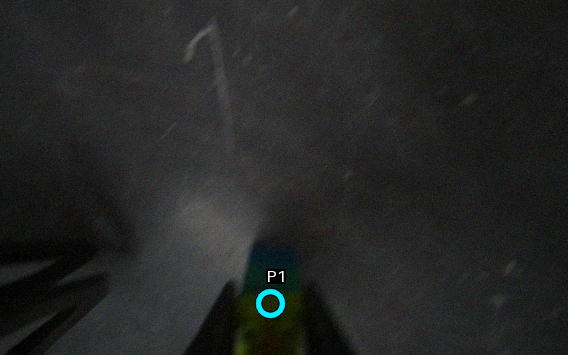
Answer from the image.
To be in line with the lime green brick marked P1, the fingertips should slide 0.002 m left.
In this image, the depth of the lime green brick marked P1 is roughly 0.083 m.
